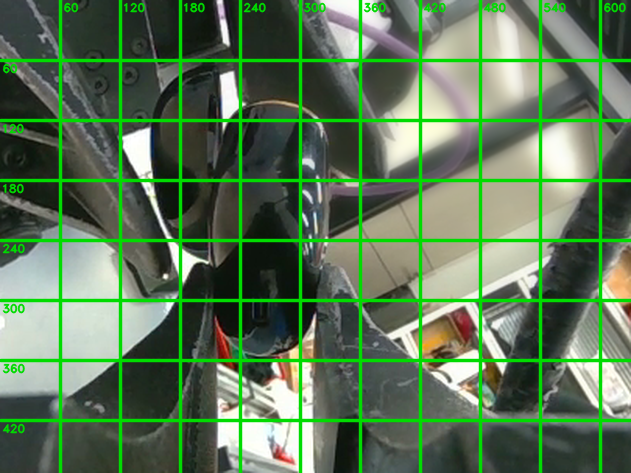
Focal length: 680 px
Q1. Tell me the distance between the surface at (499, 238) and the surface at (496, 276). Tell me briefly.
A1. 0.8 ft

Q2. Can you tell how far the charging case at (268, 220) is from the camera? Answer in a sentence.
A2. It's roughly 0.4 ft from the lens.

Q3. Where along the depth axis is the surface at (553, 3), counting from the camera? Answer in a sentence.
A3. I'd estimate 14.6 ft.

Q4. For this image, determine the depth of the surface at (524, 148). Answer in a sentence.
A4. I'd estimate 14.2 ft.

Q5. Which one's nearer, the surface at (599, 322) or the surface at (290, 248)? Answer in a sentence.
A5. That would be the surface at (290, 248).

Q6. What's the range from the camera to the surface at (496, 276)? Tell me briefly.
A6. Looks like 14.1 ft.

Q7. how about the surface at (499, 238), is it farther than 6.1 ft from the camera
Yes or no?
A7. Yes

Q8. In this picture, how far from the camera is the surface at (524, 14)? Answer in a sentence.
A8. The depth is 14.8 ft.

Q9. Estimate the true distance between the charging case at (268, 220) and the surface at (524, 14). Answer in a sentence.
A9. I'd say 15.9 ft.

